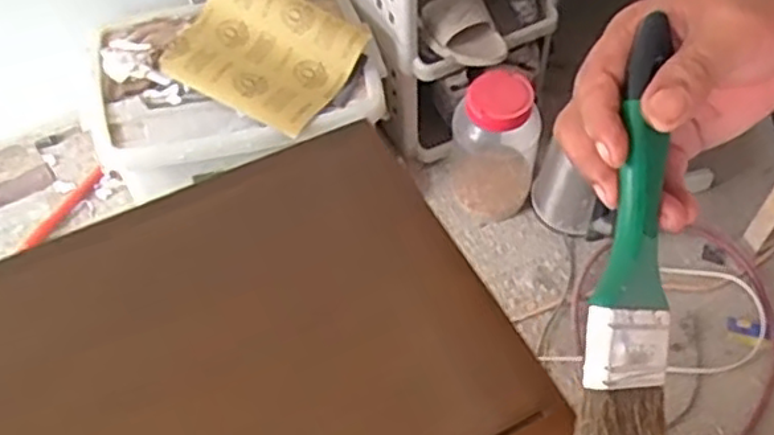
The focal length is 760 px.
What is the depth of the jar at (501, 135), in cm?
126.2
